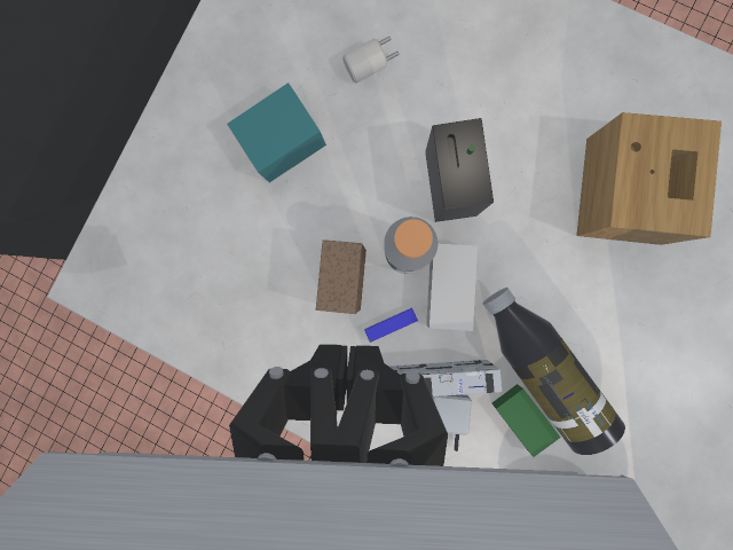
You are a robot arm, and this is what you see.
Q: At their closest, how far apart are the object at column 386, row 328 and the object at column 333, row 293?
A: around 0.02 metres
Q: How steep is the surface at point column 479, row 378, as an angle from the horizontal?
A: around 0 degrees
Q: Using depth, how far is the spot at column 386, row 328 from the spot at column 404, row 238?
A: around 0.14 metres
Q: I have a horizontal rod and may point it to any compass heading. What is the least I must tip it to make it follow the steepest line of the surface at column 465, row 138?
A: around 0 degrees
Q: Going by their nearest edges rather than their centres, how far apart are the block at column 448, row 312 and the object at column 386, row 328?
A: around 0.01 metres
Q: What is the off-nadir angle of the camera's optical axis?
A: around 4 degrees
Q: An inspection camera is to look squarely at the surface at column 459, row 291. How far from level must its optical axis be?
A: around 90 degrees
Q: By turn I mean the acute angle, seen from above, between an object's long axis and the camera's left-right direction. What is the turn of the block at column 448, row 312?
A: around 86 degrees
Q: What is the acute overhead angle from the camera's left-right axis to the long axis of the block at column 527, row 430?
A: around 53 degrees
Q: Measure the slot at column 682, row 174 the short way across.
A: around 0.02 metres
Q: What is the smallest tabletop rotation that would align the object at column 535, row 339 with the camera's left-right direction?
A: around 55 degrees
